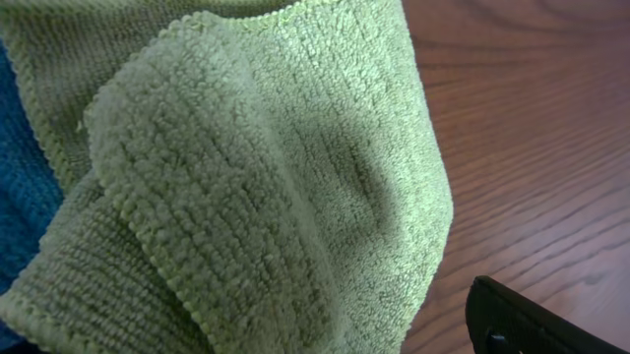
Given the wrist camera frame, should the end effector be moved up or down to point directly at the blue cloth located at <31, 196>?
Should be up.
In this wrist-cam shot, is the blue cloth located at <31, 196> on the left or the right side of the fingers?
Pretty sure it's left.
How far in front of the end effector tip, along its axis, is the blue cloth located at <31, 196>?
6 mm in the pointing direction.
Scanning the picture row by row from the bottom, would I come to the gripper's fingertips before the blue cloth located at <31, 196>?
Yes.
